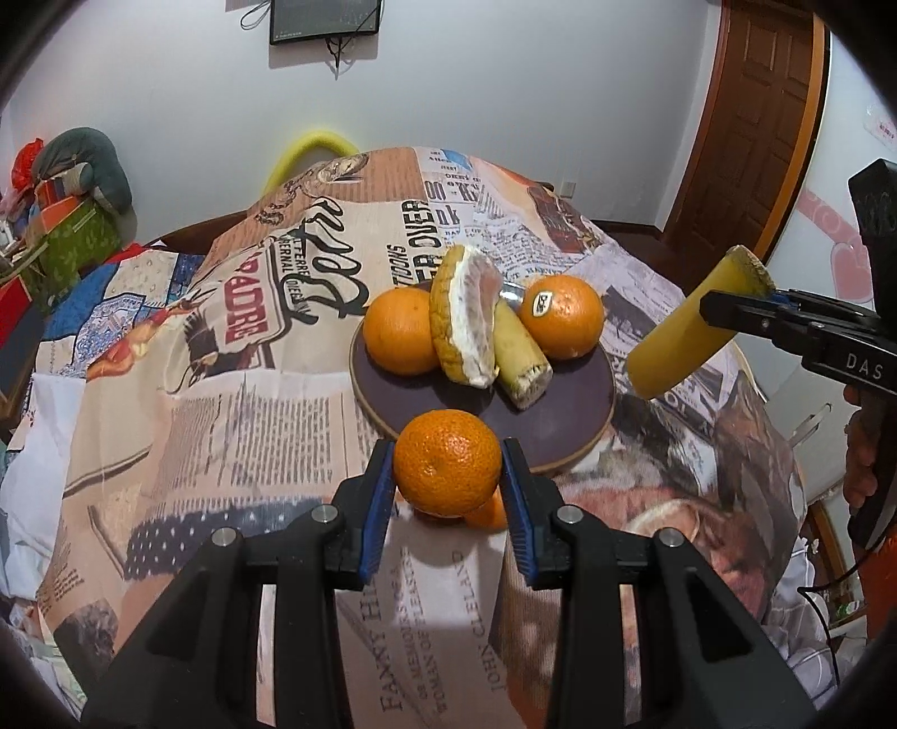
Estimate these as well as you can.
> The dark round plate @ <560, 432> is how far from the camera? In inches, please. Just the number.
8.4
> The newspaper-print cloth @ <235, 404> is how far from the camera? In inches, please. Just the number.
7.7
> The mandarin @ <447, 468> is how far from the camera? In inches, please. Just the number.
4.0
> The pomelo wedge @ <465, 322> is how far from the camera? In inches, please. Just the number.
8.1
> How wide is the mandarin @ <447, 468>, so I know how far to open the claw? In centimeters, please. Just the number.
3.5
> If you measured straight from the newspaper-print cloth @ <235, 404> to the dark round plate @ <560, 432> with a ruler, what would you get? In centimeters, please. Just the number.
21.5
